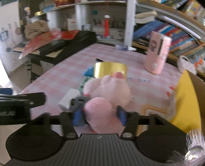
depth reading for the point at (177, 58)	43.3 centimetres.
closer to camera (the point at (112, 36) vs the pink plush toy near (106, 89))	The pink plush toy near (106, 89).
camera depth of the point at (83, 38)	51.6 centimetres.
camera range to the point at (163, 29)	40.6 centimetres.
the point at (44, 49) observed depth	42.9 centimetres.
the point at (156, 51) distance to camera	28.8 centimetres.
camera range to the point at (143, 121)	7.9 centimetres.
